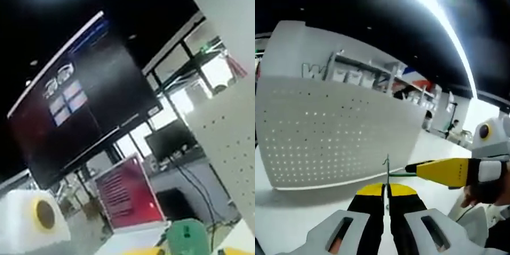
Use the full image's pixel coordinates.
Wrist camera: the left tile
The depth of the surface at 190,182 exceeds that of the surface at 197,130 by 2.1 m.
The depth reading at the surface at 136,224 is 0.8 m.
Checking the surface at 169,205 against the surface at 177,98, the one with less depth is the surface at 169,205.
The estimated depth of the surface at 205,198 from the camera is 2.5 m.
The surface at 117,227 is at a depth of 0.9 m.
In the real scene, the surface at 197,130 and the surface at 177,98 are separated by 4.5 m, point to point.
